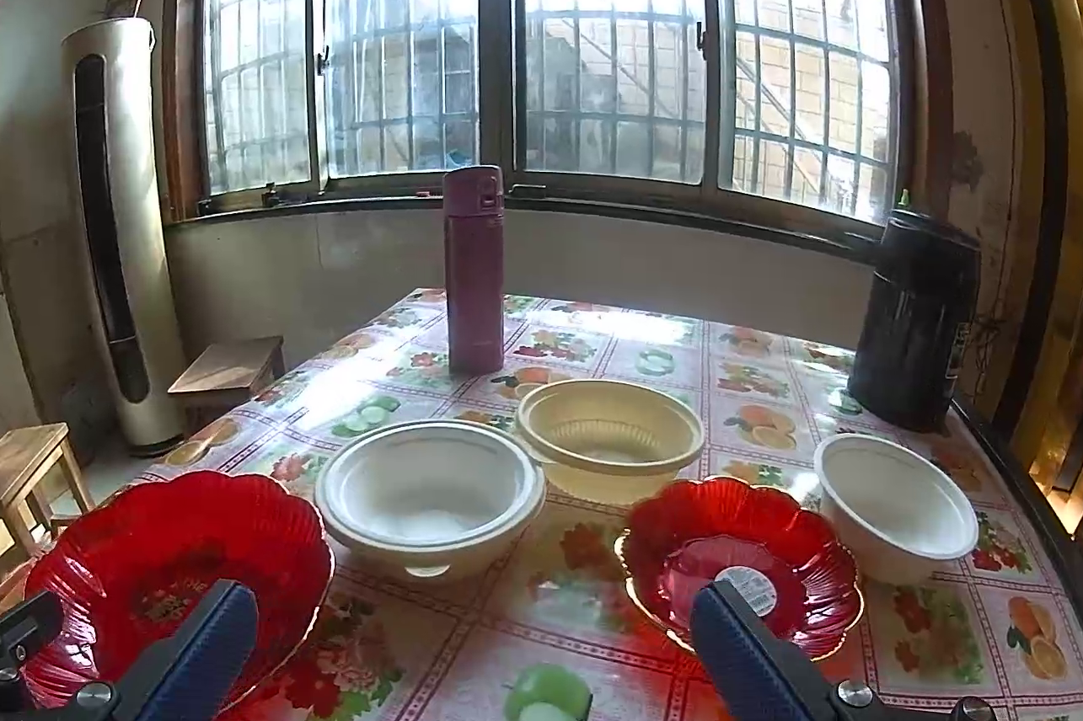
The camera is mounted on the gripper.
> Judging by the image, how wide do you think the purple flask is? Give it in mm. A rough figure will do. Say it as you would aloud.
fifty-nine millimetres
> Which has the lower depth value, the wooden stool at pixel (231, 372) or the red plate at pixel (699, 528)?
the red plate
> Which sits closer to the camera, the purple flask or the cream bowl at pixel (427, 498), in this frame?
the cream bowl
